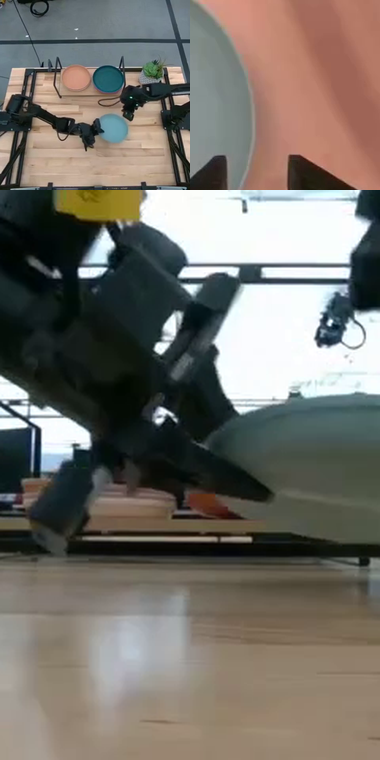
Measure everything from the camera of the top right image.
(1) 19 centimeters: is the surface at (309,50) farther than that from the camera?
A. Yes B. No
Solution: A
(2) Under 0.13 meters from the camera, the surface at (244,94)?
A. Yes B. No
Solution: B
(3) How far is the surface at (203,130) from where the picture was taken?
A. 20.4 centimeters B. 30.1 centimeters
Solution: A
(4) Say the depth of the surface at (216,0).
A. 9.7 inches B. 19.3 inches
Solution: A
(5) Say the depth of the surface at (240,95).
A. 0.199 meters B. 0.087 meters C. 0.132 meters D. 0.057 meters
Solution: A
